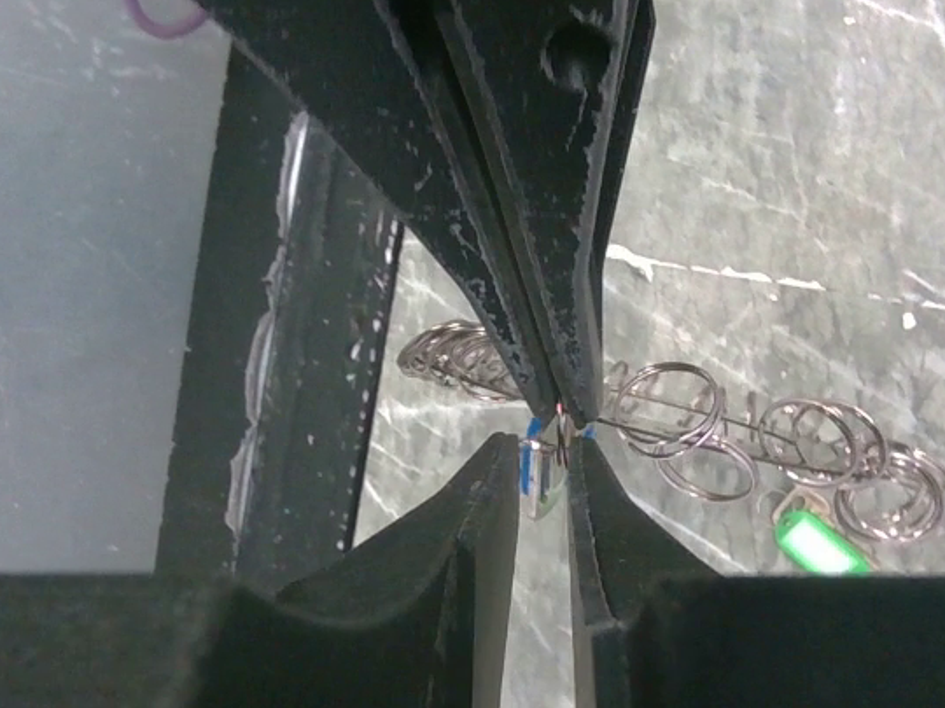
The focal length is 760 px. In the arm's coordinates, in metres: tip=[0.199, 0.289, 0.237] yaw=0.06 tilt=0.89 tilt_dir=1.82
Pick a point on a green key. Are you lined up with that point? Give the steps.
Green key: pixel (809, 541)
Where the gripper would land if it went straight down: (663, 397)
Offset right in the picture ≈ 0.068 m
Offset up in the picture ≈ -0.067 m
Picture right, in the arm's axes = (cos(yaw), sin(yaw)) = (cos(0.06), sin(0.06)) = (0.998, 0.060)
Picture up, in the arm's axes = (-sin(yaw), cos(yaw)) = (-0.060, 0.998)
Move = offset right · picture right + offset up · picture up = 0.068 · (0.998, 0.060) + (-0.067) · (-0.060, 0.998) = (0.072, -0.063) m
Goal = tip + move = (0.199, 0.289) + (0.072, -0.063) = (0.271, 0.226) m
Length of the move = √(0.072² + (-0.063)²) = 0.096 m
Lined up (within 0.02 m)? 0.096 ≥ 0.02, so no
